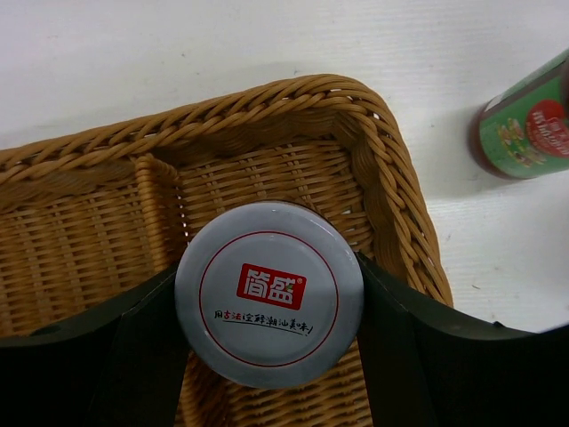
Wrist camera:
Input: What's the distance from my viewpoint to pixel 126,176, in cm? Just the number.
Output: 21.3
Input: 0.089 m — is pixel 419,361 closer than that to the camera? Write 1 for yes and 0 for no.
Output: 1
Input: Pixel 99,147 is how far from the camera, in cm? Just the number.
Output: 17.4
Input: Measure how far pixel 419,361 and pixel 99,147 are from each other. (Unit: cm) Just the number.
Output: 17.2
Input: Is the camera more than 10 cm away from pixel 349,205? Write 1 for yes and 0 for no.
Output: 1
